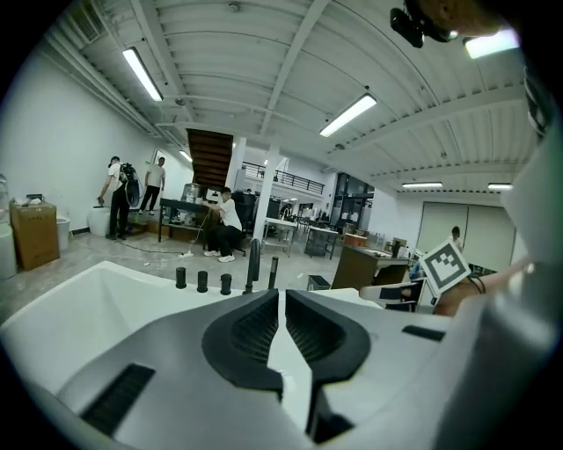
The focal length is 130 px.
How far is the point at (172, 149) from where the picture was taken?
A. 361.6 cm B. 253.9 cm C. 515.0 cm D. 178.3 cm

A.

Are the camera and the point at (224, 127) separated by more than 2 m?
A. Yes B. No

A.

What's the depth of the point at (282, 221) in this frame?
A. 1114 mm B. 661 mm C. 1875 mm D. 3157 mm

D.

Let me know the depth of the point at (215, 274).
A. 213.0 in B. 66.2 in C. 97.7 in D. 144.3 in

B.

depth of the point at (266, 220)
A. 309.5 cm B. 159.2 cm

A.

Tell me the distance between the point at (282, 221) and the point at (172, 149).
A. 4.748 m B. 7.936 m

A.

